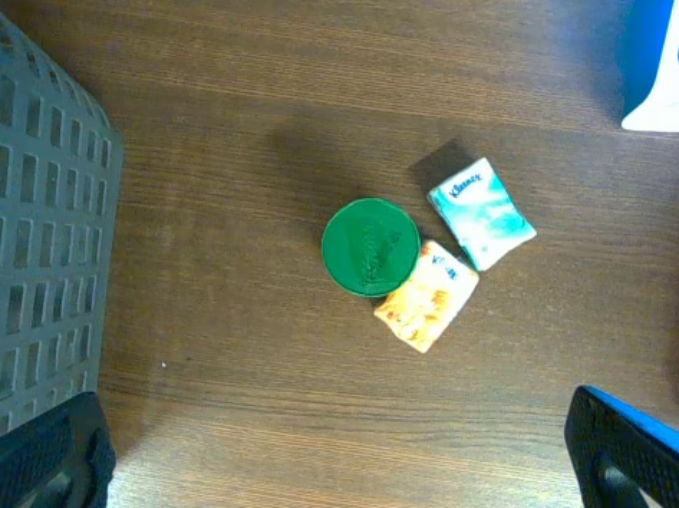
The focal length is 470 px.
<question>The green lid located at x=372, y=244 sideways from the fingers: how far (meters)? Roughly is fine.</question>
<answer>Right: 0.02 meters.</answer>
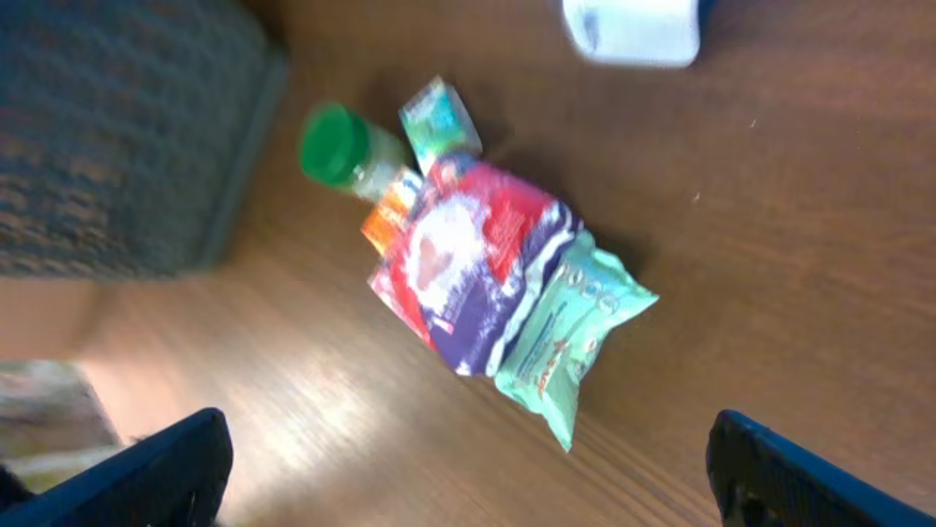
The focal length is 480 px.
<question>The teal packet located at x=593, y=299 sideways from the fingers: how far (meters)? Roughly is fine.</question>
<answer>Right: 0.08 meters.</answer>
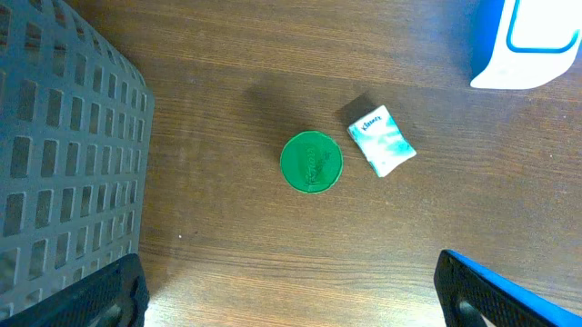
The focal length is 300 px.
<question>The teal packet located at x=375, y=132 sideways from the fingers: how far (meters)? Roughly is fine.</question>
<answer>Right: 0.10 meters.</answer>
